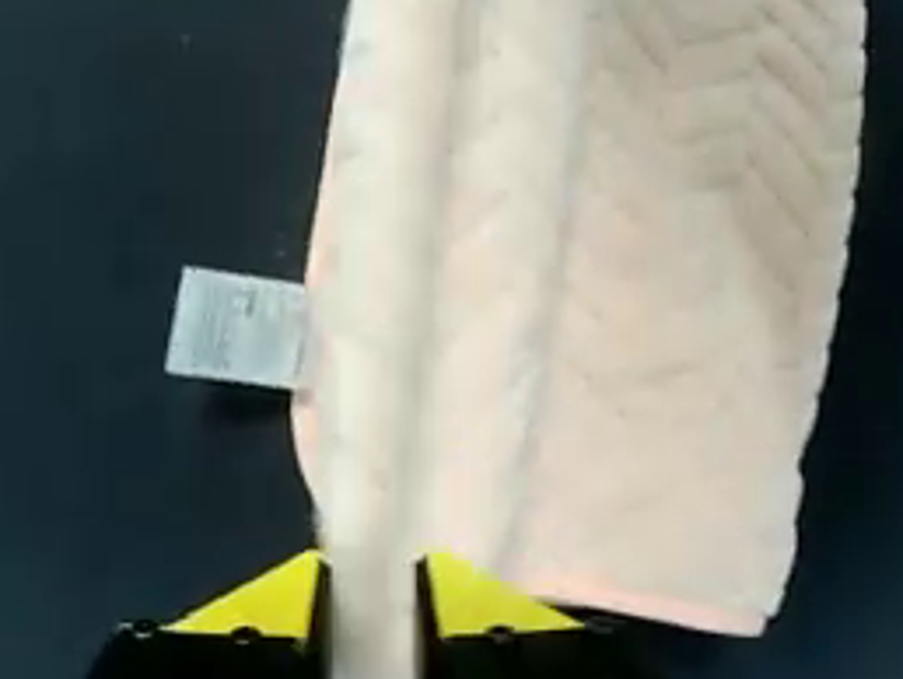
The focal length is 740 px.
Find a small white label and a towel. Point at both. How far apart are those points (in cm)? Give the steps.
Small white label: pixel (243, 323), depth: about 22.2 cm
Towel: pixel (579, 243), depth: about 16.2 cm
Offset across the image: about 8.7 cm
Depth offset = 22.2 - 16.2 = 6.0 cm
Straight-line distance = sqrt(offset across the image^2 + depth offset^2) = sqrt(8.7^2 + 6.0^2) = 10.6 cm
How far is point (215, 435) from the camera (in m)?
0.222
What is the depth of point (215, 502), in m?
0.222
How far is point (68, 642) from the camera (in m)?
0.224
